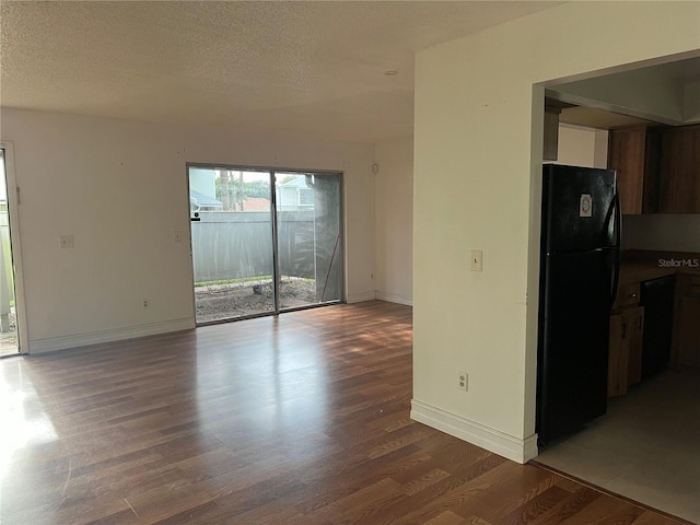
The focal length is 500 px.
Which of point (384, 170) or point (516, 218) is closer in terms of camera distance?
point (516, 218)

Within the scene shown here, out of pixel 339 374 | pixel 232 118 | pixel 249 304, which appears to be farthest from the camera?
pixel 249 304

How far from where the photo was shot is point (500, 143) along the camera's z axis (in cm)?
273

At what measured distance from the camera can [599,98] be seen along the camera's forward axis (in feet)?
10.1

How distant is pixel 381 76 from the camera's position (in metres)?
3.68

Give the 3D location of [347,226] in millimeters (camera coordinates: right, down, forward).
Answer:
(-41, -534, 7512)

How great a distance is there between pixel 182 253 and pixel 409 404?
3577mm

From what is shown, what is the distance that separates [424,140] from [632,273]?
211 cm

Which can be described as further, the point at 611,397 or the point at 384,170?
the point at 384,170

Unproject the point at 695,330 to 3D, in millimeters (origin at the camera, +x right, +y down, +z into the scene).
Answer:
(2976, 589, 4309)

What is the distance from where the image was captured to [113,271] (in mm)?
5504

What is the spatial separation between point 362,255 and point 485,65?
511cm

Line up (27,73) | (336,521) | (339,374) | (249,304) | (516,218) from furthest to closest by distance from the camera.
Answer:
1. (249,304)
2. (339,374)
3. (27,73)
4. (516,218)
5. (336,521)

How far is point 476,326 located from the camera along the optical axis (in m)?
2.94

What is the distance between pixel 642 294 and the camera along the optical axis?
3.87m

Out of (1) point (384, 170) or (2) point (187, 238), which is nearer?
(2) point (187, 238)

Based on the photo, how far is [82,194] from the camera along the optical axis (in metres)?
5.25

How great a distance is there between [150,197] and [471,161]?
409 centimetres

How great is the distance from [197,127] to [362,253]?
309 centimetres

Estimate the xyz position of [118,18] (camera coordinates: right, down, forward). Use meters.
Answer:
(-1.18, -1.24, 2.54)

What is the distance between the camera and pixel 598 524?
7.29ft

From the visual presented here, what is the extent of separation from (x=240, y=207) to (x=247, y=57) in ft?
11.4

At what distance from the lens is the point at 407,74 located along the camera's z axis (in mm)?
3662
